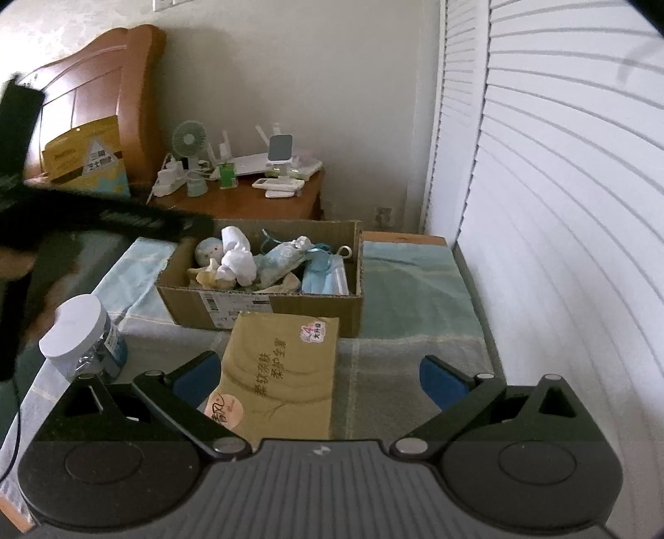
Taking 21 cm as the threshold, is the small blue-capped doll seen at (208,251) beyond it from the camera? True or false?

True

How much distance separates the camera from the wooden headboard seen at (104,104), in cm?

69.1

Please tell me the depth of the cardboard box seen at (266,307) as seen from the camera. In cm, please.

30.6

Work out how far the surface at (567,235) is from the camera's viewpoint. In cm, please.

19.6

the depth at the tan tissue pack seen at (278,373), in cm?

23.1

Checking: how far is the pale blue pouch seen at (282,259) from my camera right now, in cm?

34.9

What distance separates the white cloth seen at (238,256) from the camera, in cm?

34.5

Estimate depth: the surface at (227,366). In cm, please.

23.6

